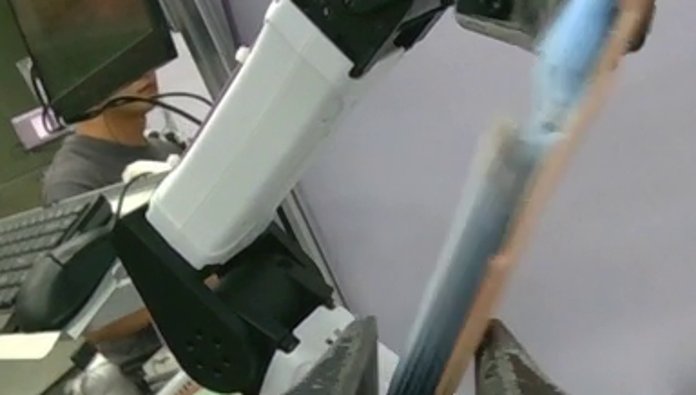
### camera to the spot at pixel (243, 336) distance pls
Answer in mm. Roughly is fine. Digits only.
459

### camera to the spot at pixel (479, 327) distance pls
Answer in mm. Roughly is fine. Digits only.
131

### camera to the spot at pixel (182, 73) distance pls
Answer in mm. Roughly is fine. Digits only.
798

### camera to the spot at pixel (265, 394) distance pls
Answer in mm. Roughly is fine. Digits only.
478

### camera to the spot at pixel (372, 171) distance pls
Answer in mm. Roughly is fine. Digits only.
767

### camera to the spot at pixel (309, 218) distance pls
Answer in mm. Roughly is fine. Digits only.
809

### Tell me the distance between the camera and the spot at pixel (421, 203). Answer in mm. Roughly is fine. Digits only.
760

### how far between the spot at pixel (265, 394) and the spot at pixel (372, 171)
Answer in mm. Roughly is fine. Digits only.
332

